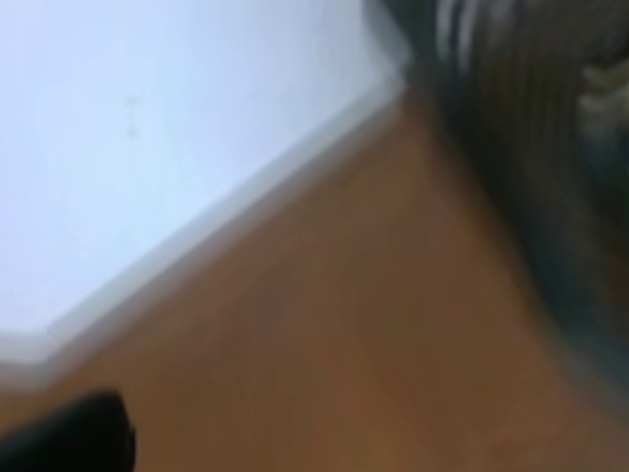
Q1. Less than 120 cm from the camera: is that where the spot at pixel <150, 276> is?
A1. yes

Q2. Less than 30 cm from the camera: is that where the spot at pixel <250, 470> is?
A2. no

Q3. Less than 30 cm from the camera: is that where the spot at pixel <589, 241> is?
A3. no

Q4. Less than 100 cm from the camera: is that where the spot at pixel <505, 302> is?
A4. yes

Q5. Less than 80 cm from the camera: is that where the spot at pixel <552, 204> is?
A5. yes

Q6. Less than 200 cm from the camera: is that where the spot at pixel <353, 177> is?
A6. yes

